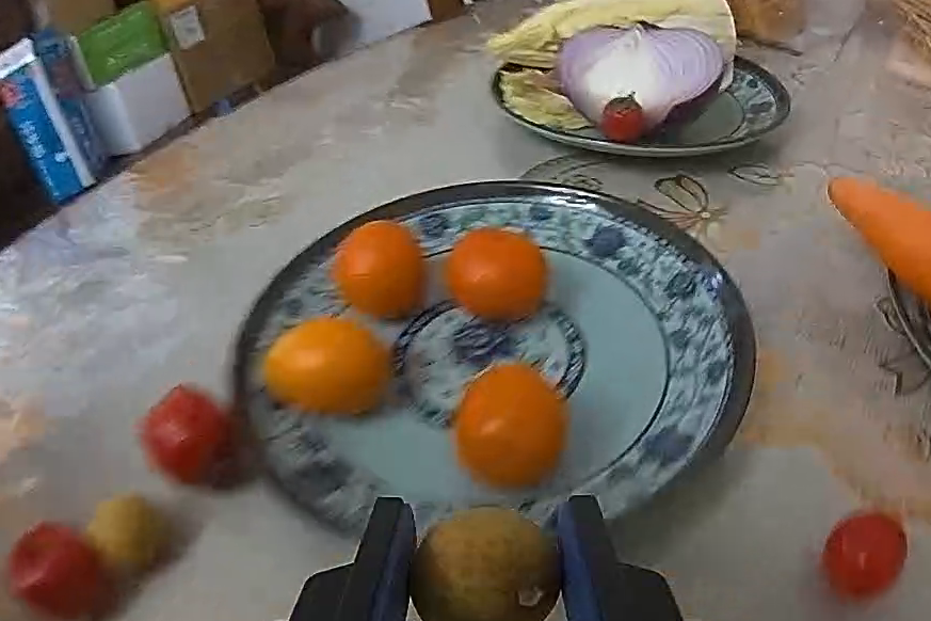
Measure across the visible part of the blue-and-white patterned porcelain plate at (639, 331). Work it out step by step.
Actual size ≈ 17.3 cm
Edges: (235, 370), (752, 336)
Size in pixels = √((752 − 235)² + (370 − 336)²) = 518 px
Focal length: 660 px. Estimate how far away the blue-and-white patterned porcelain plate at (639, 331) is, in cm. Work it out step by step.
Depth = focal length × actual size ÷ size in pixels = 660 × 17.3 ÷ 518 = 22.0 cm
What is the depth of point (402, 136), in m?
0.369
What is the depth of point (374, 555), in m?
0.100
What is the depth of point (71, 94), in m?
1.261
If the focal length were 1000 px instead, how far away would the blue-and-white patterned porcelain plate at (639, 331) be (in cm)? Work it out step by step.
Depth = focal length × actual size ÷ size in pixels = 1000 × 17.3 ÷ 518 = 33.4 cm
